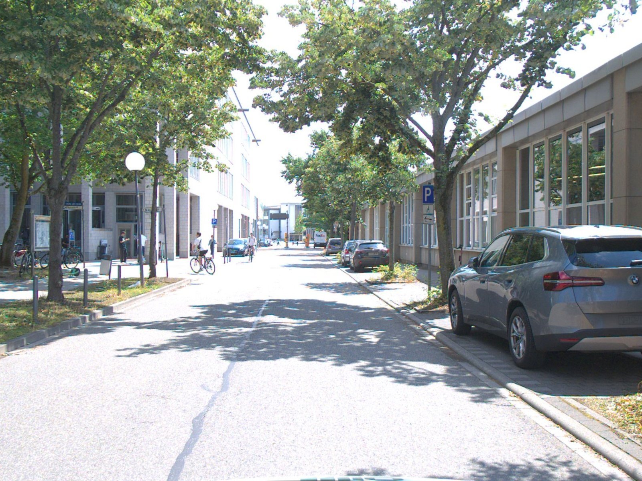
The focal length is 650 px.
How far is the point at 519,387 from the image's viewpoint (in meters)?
6.85

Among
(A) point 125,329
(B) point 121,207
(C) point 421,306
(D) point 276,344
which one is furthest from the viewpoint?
(B) point 121,207

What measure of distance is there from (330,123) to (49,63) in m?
8.17

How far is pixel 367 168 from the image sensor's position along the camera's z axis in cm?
2284

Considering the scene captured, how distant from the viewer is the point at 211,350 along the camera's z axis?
355 inches

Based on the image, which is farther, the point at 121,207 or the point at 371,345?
the point at 121,207

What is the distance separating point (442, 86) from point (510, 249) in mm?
9623

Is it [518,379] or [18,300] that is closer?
[518,379]

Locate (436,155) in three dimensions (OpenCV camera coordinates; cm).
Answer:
(260, -182, 1453)

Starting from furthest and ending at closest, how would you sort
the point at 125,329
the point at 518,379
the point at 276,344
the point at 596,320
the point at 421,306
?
the point at 421,306 > the point at 125,329 > the point at 276,344 > the point at 518,379 > the point at 596,320

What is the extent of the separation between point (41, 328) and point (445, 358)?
6.64 meters

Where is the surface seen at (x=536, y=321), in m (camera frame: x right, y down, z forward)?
(2.49, 0.89, 7.50)

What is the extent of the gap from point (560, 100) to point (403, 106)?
3.77 m

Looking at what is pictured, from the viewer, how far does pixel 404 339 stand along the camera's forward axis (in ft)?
33.8

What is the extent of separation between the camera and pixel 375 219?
57716 millimetres

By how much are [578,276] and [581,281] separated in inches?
12.0

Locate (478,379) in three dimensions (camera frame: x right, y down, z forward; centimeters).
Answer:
(178, 150, 736)

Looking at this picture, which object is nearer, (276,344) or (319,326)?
(276,344)

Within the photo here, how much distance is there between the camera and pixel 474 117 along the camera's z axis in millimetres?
15182

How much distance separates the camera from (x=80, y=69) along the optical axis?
1283 centimetres

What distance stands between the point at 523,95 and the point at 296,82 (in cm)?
489

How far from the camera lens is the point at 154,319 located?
41.9ft

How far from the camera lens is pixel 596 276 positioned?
665 centimetres
